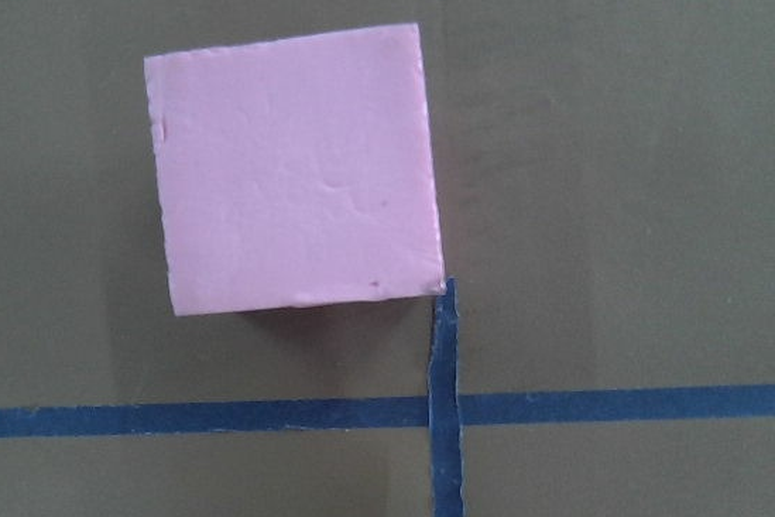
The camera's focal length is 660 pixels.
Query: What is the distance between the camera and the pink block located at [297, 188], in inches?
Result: About 5.6 in
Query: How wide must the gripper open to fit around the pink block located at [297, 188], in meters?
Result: About 0.060 m
